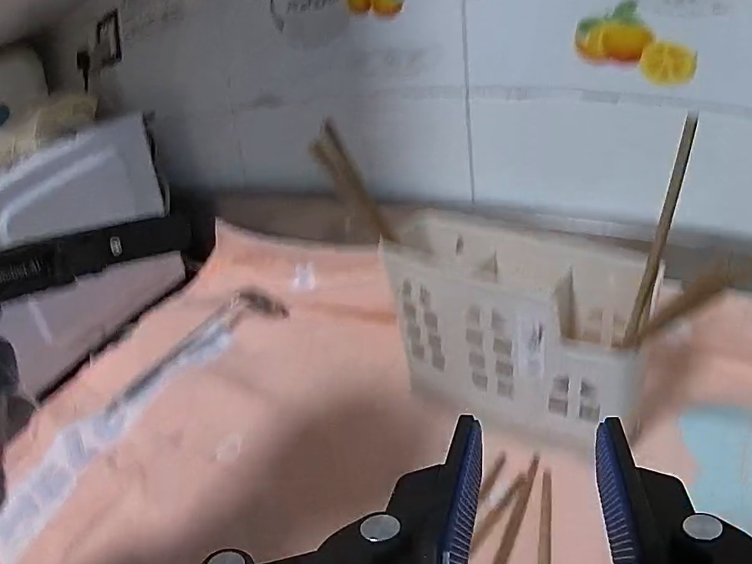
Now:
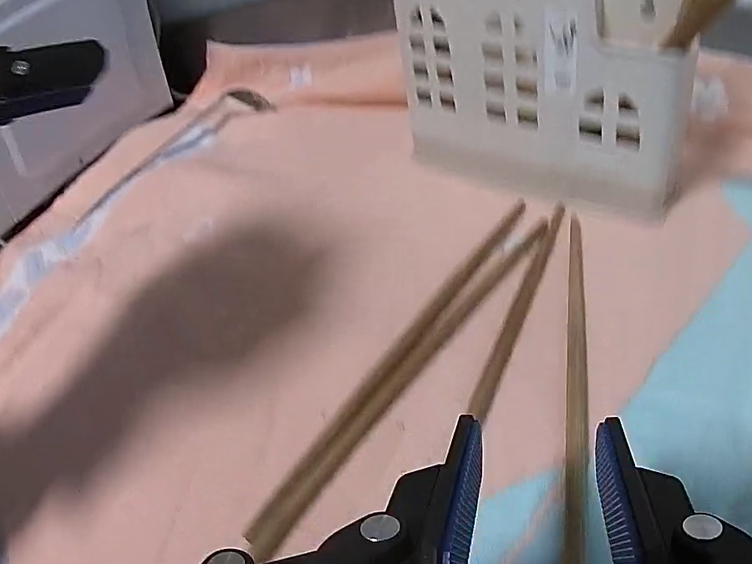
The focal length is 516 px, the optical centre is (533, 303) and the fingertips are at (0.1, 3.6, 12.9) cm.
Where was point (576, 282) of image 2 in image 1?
[545, 535]
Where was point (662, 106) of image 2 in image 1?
[617, 391]
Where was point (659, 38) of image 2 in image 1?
[613, 339]
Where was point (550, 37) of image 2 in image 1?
[521, 334]
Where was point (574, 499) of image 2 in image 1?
out of view
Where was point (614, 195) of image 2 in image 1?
[580, 449]
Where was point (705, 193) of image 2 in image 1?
[663, 429]
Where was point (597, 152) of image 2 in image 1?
[564, 422]
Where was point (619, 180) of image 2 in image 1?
[583, 441]
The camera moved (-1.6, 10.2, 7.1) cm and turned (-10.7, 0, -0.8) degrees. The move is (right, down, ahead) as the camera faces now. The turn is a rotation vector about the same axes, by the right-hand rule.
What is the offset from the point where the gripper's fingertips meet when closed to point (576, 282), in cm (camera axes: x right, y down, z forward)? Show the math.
Match in image 1: (545, 535)
Lens distortion: too large to triangulate
Estimated depth ≈ 26.6 cm
Right of the camera = (x - centre x) × depth / focal length = (576 - 533) × 26.6 / 516 = 2.2 cm
Down from the camera = (y - centre y) × depth / focal length = (282 - 303) × 26.6 / 516 = -1.1 cm
From the fingertips = (right, down, depth) - fingertips = (2.2, -1.1, 26.6) - (0.1, 3.6, 12.9) = (2.1, -4.7, 13.7) cm
Would the fingertips close on that exact spot? no
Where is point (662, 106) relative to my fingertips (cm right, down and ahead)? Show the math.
Match in image 1: (617, 391)
Lens distortion: too large to triangulate
Estimated depth ≈ 25.7 cm
Right of the camera ≈ 6.9 cm
Down from the camera ≈ -10.6 cm
From the fingertips = (right, down, depth) - fingertips = (6.9, -10.6, 25.7) - (0.1, 3.6, 12.9) = (6.8, -14.2, 12.8) cm
Would the fingertips close on that exact spot? no
